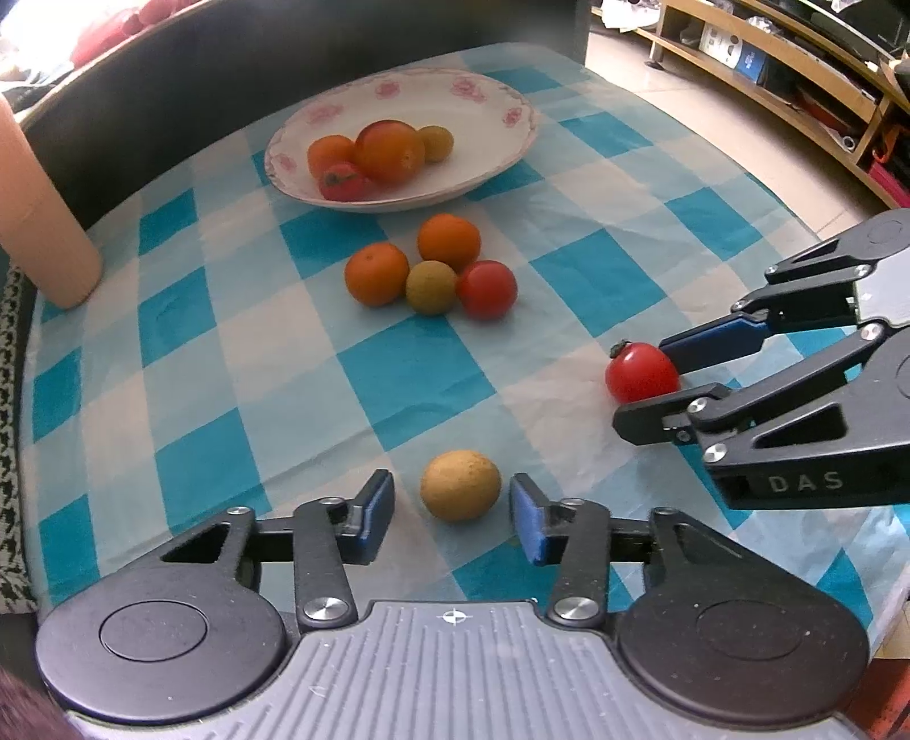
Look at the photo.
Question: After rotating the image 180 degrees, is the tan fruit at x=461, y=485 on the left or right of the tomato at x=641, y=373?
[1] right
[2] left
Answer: 1

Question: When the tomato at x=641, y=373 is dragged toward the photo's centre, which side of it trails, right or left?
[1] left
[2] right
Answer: 2

